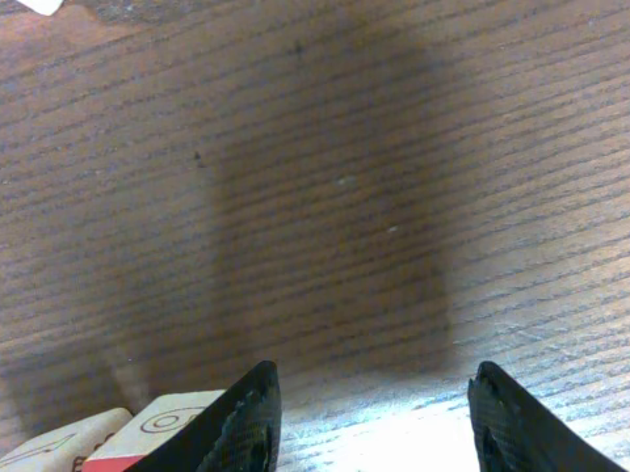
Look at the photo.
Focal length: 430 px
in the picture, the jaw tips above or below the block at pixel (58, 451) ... Above.
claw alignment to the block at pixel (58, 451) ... Left by 6.8cm and down by 1.1cm.
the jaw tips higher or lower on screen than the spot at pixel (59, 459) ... Higher.
